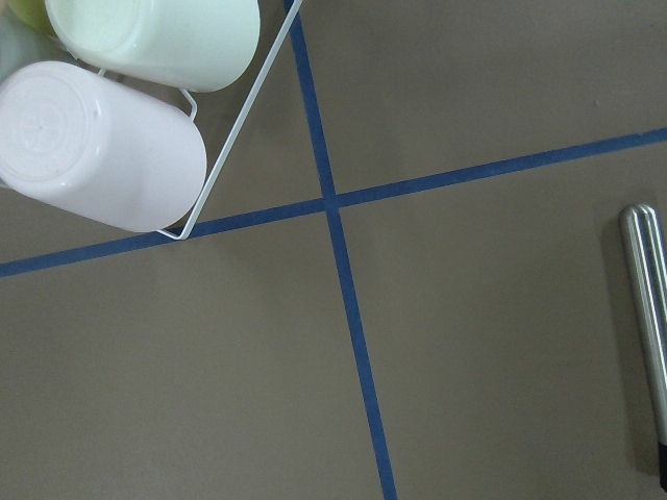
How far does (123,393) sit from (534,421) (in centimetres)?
30.7

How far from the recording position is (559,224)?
359 mm

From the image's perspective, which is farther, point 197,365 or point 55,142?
point 197,365

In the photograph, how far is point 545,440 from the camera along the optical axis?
361 millimetres

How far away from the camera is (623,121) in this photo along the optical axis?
0.357 meters

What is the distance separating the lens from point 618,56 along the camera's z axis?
356 millimetres

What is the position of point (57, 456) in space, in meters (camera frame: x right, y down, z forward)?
(-0.207, 0.153, 0.362)

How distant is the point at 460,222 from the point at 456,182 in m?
0.029

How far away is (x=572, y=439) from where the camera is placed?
361 mm

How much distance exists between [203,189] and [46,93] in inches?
6.10

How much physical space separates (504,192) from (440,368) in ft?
0.456

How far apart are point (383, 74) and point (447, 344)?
205 millimetres

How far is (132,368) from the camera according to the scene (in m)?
0.361

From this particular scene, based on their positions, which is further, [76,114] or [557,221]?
[557,221]

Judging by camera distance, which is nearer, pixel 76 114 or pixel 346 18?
pixel 76 114

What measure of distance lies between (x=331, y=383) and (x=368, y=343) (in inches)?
1.60

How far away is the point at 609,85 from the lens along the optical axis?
35.7 centimetres

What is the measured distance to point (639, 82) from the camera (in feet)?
1.171

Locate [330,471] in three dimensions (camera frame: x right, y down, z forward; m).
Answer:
(-0.002, 0.163, 0.362)

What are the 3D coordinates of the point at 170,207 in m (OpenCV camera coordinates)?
(-0.087, -0.024, 0.257)

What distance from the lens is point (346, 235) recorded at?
359 mm
